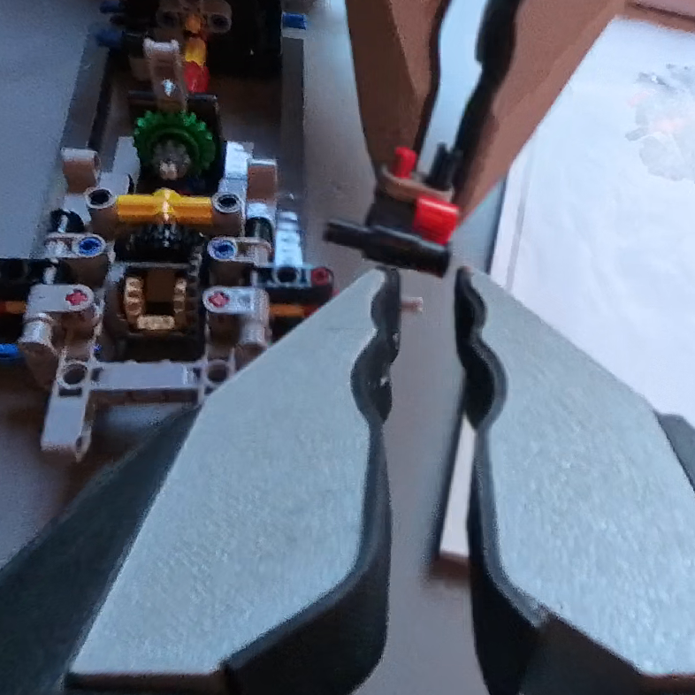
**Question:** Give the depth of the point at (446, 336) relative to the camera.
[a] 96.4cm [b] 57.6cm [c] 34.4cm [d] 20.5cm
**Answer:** d

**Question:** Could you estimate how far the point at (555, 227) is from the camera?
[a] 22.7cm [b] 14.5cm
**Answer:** a

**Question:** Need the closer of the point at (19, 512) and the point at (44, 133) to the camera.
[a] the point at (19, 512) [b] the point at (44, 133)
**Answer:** a

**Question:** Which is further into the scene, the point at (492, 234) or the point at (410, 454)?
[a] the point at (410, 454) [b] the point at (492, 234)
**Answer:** b

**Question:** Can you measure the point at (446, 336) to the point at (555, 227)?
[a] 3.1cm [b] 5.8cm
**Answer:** b

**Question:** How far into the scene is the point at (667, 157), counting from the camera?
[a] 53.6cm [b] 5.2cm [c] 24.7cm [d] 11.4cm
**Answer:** c

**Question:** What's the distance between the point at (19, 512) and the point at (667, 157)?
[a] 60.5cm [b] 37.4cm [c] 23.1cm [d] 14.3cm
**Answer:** c

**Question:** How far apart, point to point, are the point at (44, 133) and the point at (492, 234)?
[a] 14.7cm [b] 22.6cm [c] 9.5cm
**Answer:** a

